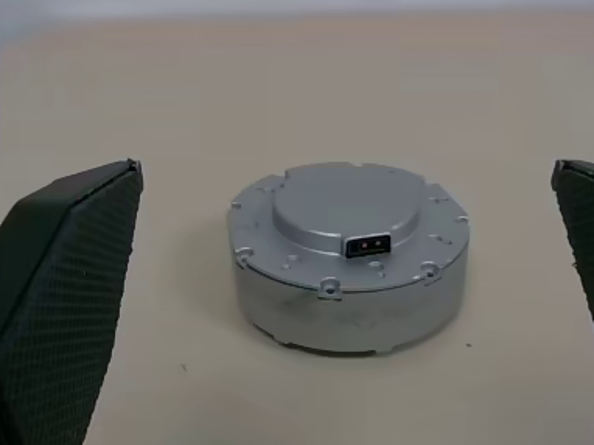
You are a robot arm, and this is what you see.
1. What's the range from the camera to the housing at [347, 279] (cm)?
Roughly 19.8 centimetres from the viewpoint.
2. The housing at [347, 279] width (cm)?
Somewhere near 8.0 centimetres.
